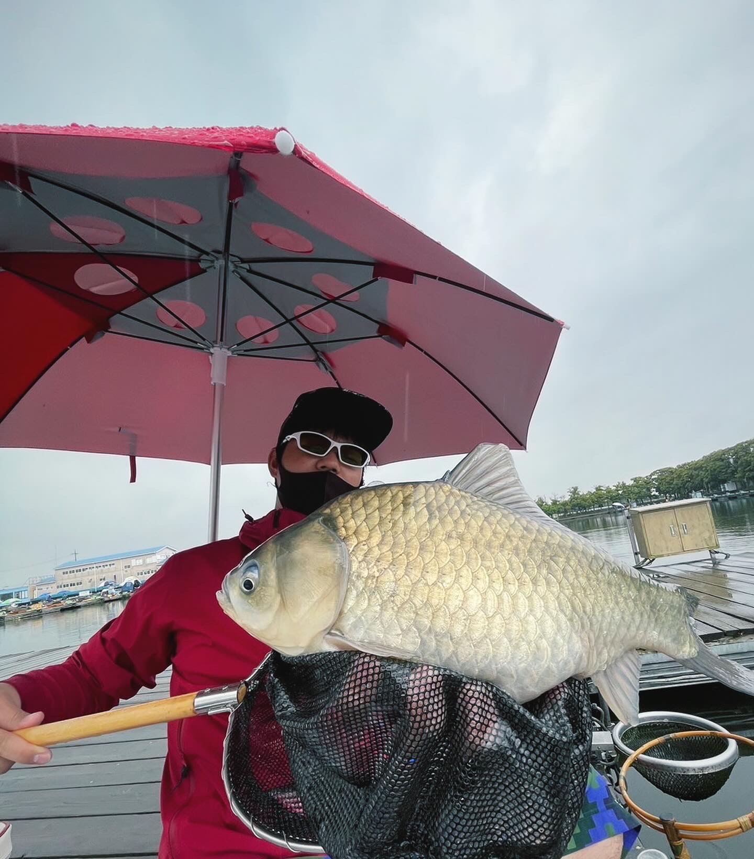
The black cap located at x=339, y=417 is how far from the camera, in meters?
=> roughly 1.047 metres
From the white sunglasses located at x=327, y=445, how far is the black cap located at x=339, y=417, in meters?
=> roughly 0.056 metres
Which is the closer of the two, pixel x=486, y=676 or the black face mask located at x=309, y=488?
=> pixel x=486, y=676
How far away from the viewer does the black mesh net located at x=680, y=751 sit, in meters?
=> roughly 1.376 metres
What's farther from the viewpoint: the white sunglasses located at x=327, y=445 or pixel x=549, y=616?
=> the white sunglasses located at x=327, y=445
Which one's nearer, pixel x=403, y=356 or pixel x=334, y=551?
=> pixel x=334, y=551
Can you estimate how far the black mesh net located at x=680, y=751 is from pixel x=549, y=616, in meters?
=> roughly 1.052 metres
Taking depth into account, what's the distance between the black face mask located at x=309, y=488 and pixel x=403, y=356, in meters?
=> roughly 0.475 metres
